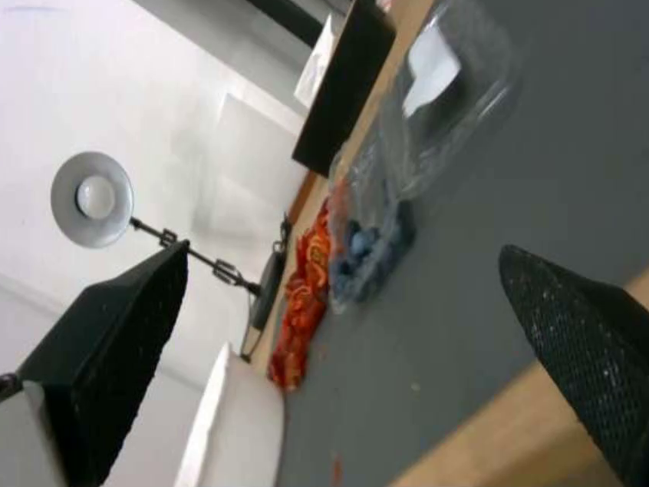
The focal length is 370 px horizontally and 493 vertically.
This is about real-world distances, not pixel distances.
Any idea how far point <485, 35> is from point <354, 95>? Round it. ~31 centimetres
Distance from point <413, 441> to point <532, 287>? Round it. ~16 centimetres
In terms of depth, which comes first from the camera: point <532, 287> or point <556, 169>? Point <532, 287>
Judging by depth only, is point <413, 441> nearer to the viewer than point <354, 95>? Yes
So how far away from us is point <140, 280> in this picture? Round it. ~9 centimetres
